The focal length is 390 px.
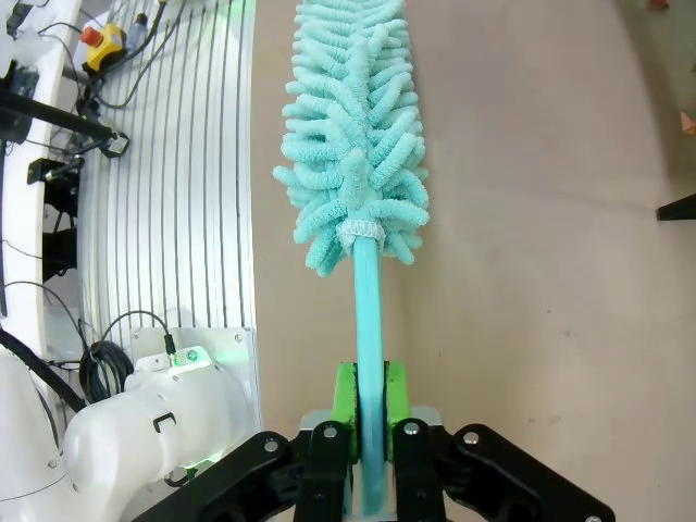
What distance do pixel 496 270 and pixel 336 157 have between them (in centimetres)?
22.2

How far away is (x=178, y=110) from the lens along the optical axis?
1.937ft

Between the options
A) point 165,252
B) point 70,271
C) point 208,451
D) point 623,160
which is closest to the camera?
point 623,160

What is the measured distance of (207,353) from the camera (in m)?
0.543

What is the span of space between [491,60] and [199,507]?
393 millimetres

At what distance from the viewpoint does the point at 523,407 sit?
312 mm

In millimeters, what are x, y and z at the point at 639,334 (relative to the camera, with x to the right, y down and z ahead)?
(264, 58, 280)

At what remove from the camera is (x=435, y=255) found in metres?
0.337

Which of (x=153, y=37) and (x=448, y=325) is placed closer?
(x=448, y=325)

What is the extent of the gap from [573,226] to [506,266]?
7.2 cm

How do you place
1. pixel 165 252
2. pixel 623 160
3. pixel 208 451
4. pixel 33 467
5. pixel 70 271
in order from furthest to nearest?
pixel 70 271 > pixel 165 252 > pixel 208 451 > pixel 623 160 > pixel 33 467

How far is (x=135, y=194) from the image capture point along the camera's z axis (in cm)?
61.3

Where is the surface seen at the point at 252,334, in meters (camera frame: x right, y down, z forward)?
(-0.131, 0.091, 0.539)

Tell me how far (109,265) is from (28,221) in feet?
0.663

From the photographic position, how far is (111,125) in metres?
0.642

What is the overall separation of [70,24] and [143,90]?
285 mm

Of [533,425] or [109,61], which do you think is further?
[109,61]

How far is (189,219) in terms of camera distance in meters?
0.576

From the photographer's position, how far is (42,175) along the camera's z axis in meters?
0.566

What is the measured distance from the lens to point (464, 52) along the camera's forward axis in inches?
12.92

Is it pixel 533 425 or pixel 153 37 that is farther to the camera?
pixel 153 37

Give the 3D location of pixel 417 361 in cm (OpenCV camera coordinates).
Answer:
(6.3, 8.2, 34.1)

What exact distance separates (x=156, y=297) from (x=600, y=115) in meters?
0.653
